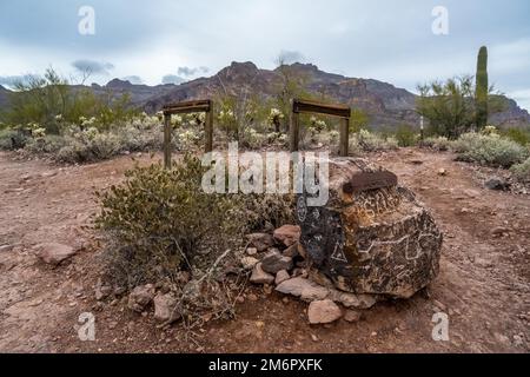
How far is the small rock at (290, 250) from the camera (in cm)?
308.1
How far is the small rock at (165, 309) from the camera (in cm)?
252.1
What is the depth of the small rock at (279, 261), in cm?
294.9
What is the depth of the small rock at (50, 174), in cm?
653.5
